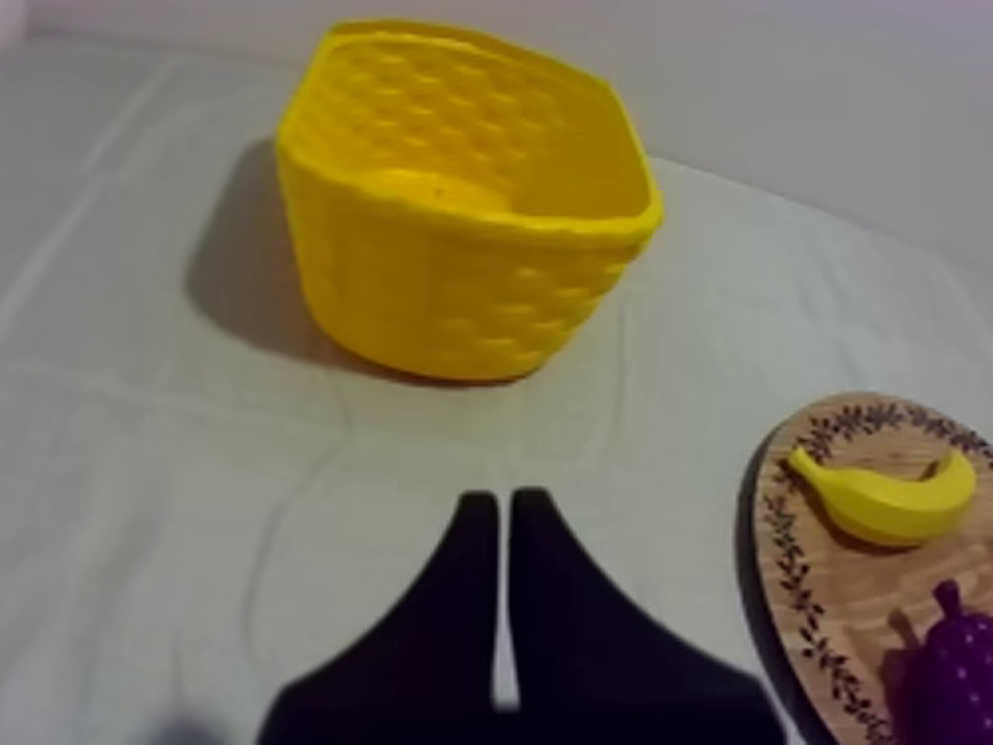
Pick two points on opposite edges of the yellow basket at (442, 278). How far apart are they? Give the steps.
Real span ~ 17.5 cm
Edges: (276, 143), (624, 268)
Span in the image = sqrt((624 - 276)**2 + (268 - 143)**2) = 370 px
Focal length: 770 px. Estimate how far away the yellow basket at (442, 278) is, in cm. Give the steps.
Depth = focal length * real span / span in the image = 770 * 17.5 / 370 = 36.4 cm
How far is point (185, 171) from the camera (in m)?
0.495
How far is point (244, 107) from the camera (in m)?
0.583
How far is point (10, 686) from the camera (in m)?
0.225
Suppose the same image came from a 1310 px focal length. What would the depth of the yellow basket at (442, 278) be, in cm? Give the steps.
Depth = focal length * real span / span in the image = 1310 * 17.5 / 370 = 62.0 cm
